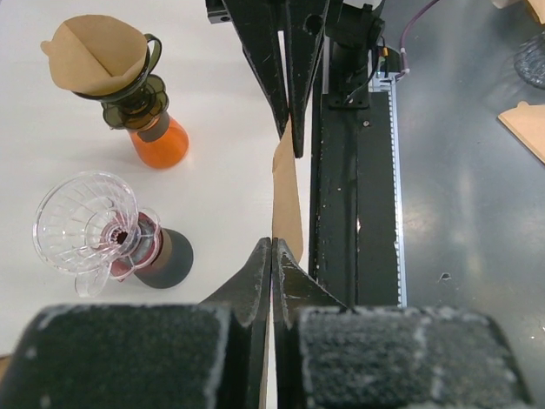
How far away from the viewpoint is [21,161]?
60.9 centimetres

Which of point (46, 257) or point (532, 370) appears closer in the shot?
point (46, 257)

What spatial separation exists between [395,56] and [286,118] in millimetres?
534

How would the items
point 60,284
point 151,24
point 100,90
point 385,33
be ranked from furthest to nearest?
point 151,24
point 385,33
point 60,284
point 100,90

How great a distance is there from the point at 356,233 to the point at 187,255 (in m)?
0.258

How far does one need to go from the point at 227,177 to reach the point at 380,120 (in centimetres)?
28.0

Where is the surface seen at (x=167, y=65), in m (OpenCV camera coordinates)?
(-0.205, -0.270, 0.660)

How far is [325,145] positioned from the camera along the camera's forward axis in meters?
0.574

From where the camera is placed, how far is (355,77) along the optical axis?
604 millimetres

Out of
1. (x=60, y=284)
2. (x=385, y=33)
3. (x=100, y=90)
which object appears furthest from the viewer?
(x=385, y=33)

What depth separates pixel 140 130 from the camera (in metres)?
0.474

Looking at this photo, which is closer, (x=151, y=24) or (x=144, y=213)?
(x=144, y=213)

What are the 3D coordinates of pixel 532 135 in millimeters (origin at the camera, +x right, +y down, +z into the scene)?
(429, -114, 551)

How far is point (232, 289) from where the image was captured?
0.091m

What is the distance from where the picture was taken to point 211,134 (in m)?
0.598

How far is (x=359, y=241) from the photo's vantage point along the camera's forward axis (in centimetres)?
51.2

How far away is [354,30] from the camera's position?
507 mm

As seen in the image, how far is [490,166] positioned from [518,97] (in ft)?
0.497

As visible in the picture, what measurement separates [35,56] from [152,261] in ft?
1.891

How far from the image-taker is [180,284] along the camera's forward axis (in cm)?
51.1

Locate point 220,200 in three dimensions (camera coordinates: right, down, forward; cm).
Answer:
(-8.5, -0.6, 55.4)

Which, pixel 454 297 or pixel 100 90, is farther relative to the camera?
pixel 454 297

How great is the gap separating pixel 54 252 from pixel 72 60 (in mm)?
229
